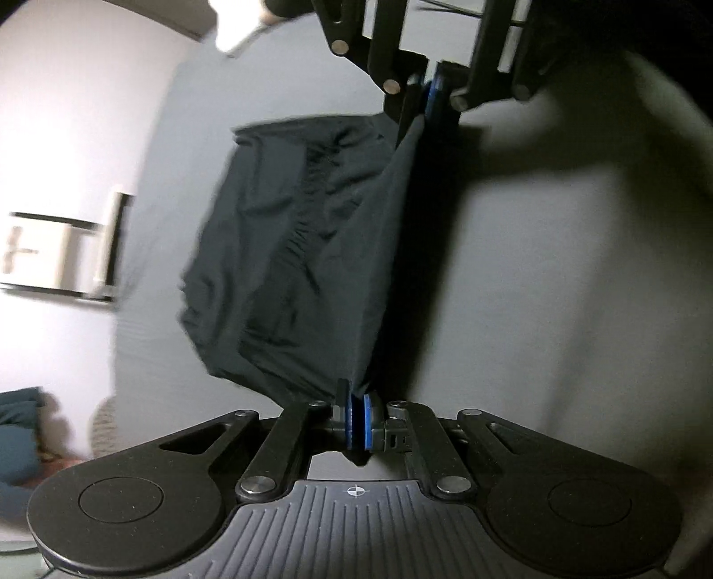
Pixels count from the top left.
Given 20 in, is the black garment at (x=294, y=249) nearer the camera than that?

Yes

What is the depth value of the surface at (x=143, y=321) in inches?

15.4

what depth is the surface at (x=600, y=213) at
In inches, please.

4.5

Could you estimate how far the surface at (x=498, y=47) is from the camera in inches?

3.4

For the log: distance between the surface at (x=498, y=47) and the surface at (x=316, y=171) in inches?

6.2

Order the surface at (x=490, y=393) and the surface at (x=139, y=108) by distance to the camera: which is closest?

surface at (x=490, y=393)

